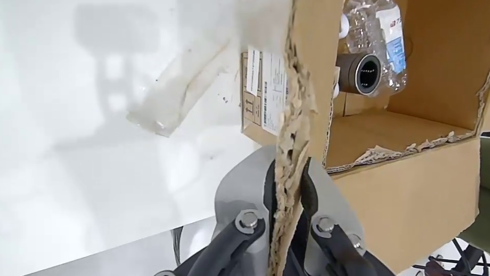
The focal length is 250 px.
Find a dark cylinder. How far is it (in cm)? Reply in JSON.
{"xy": [359, 76], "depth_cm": 31.1}
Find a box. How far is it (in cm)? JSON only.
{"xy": [483, 12], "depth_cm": 29.9}
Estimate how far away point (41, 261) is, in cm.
25.6
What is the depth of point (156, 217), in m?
0.31
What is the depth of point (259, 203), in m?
0.10
